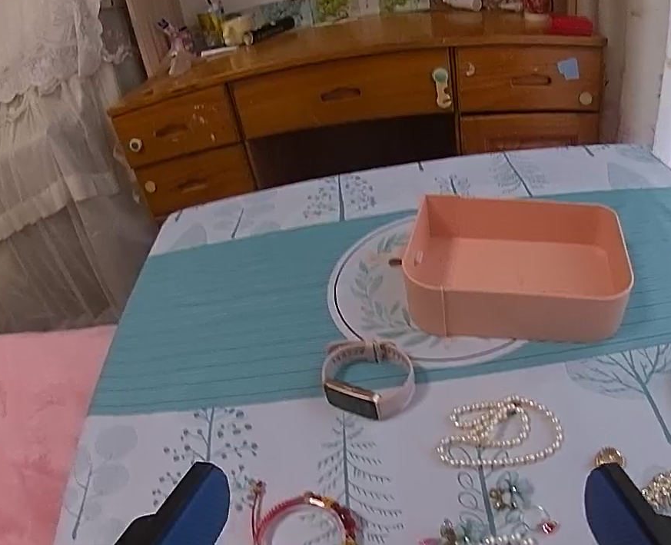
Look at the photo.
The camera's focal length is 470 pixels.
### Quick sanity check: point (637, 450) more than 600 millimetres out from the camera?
no

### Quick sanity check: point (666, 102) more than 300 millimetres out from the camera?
yes

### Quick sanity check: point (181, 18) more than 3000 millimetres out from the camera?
no

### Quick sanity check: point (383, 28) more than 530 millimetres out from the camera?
yes

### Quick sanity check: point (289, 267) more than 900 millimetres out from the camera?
no

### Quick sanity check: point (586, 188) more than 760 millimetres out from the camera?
no

